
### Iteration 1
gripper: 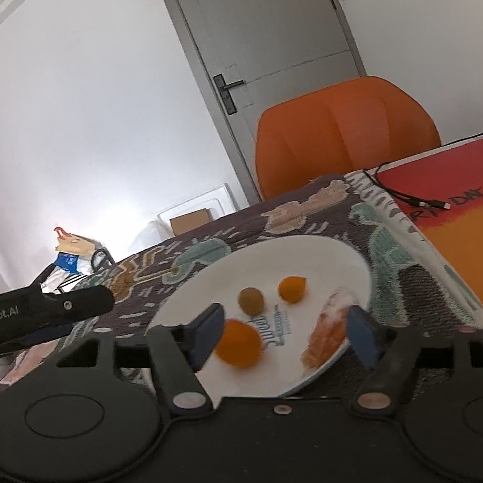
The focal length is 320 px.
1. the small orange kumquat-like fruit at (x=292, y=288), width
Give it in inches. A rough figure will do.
1 inch

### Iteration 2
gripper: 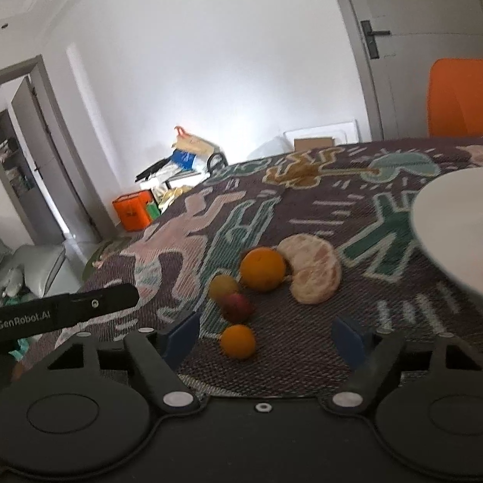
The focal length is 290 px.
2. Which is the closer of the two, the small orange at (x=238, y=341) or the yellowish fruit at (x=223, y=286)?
the small orange
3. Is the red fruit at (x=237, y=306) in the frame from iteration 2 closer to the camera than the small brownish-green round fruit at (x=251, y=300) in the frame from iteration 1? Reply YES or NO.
YES
